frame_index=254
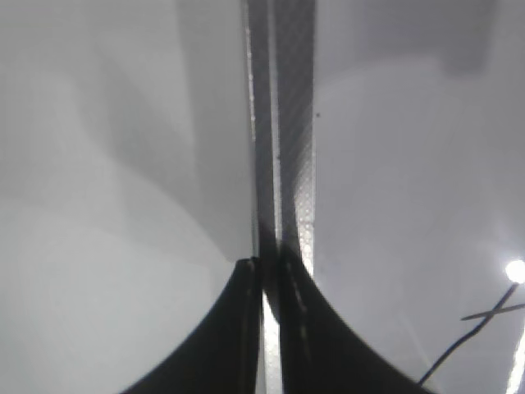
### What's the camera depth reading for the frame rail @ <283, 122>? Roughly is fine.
4 inches.

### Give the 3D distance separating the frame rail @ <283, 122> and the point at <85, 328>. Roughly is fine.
4 inches.

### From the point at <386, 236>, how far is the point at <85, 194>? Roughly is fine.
4 inches.

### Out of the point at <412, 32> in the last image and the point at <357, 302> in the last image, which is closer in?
The point at <412, 32> in the last image.

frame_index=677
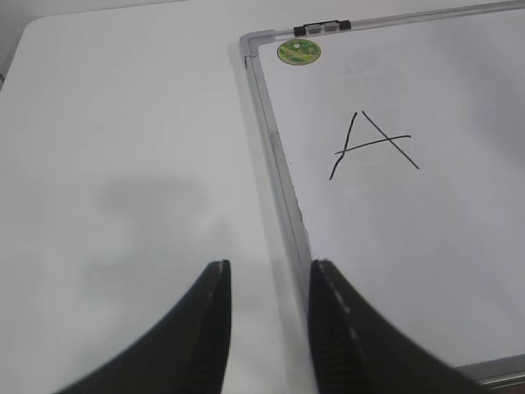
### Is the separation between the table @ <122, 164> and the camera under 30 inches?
Yes.

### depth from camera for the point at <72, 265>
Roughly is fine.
14 inches.

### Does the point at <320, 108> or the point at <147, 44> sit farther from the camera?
The point at <147, 44>.

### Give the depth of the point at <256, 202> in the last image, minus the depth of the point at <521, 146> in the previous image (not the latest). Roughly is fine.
11 inches.

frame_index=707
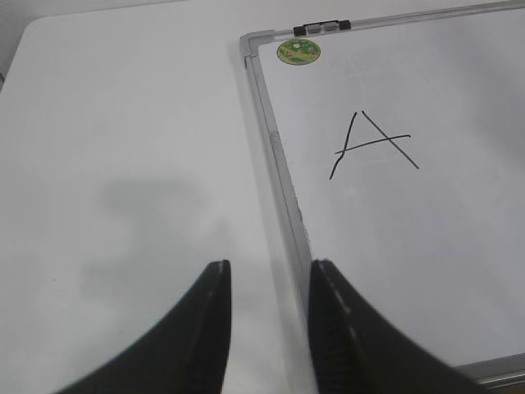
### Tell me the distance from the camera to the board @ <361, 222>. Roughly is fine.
14 inches.

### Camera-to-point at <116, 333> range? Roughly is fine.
12 inches.

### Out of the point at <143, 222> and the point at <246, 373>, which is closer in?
The point at <246, 373>.

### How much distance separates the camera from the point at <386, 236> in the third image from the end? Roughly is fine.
5 inches.

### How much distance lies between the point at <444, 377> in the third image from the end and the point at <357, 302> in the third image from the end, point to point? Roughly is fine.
2 inches.

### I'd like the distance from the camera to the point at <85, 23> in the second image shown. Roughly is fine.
23 inches.

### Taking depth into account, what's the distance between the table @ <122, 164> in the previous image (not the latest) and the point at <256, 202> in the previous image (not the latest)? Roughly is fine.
6 inches.

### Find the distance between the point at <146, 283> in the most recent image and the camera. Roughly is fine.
13 inches.

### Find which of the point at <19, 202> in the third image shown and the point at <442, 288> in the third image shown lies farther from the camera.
The point at <19, 202> in the third image shown.

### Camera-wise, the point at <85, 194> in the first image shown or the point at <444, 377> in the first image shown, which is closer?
The point at <85, 194> in the first image shown.

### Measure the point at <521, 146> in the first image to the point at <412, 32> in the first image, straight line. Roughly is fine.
2 inches.

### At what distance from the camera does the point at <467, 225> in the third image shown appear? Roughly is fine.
14 inches.

